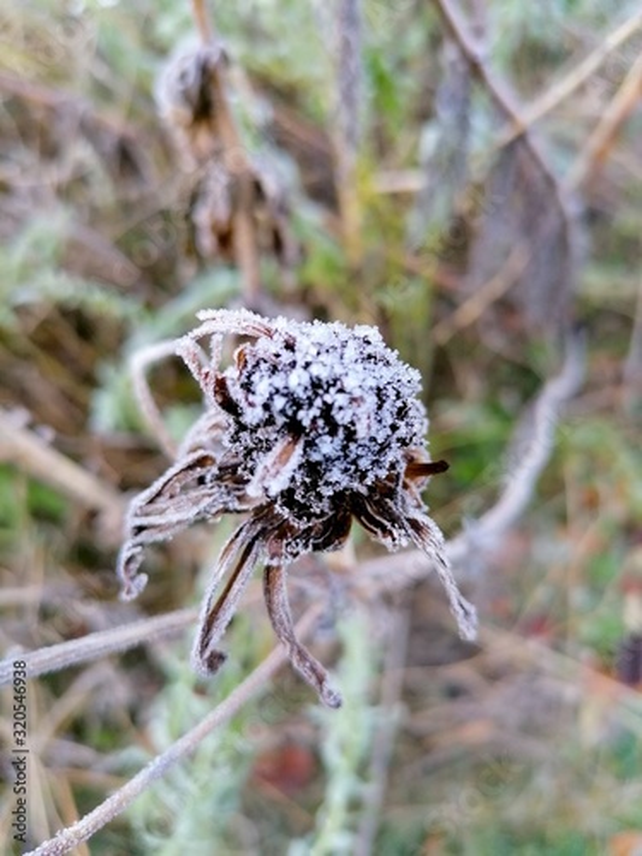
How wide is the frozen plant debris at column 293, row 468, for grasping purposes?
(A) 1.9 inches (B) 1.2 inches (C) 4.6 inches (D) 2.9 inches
(A)
